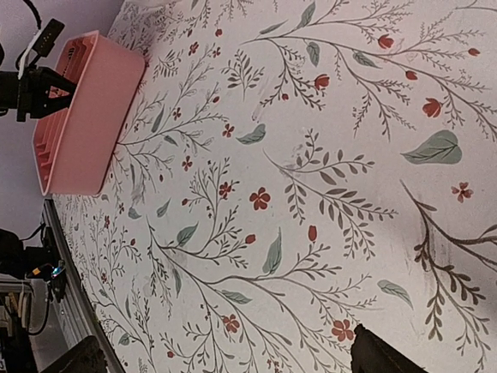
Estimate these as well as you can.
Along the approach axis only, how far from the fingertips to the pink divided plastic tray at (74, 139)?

Approximately 279 millimeters.

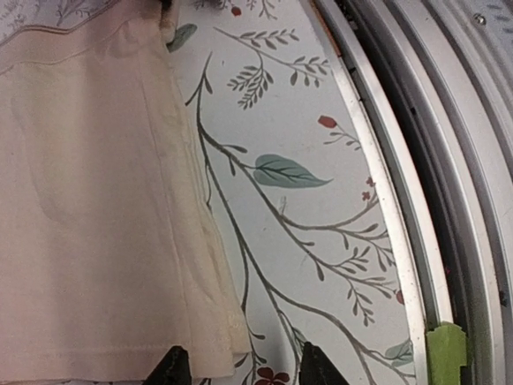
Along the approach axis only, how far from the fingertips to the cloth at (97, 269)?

Approximately 43 millimeters.

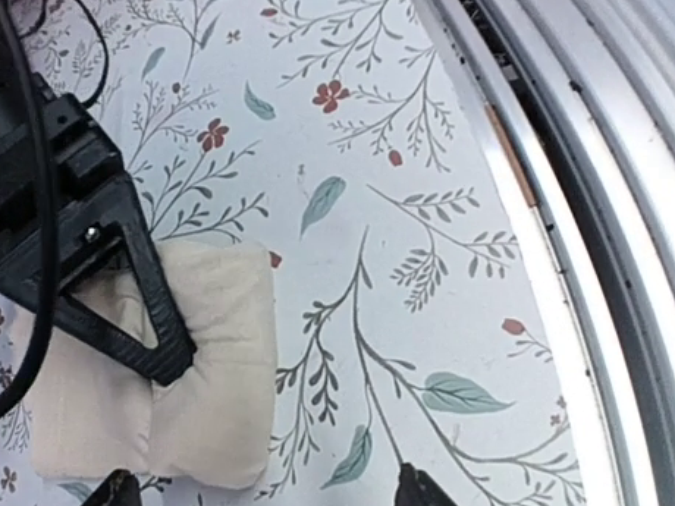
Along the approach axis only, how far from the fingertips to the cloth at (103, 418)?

Approximately 96 millimeters.

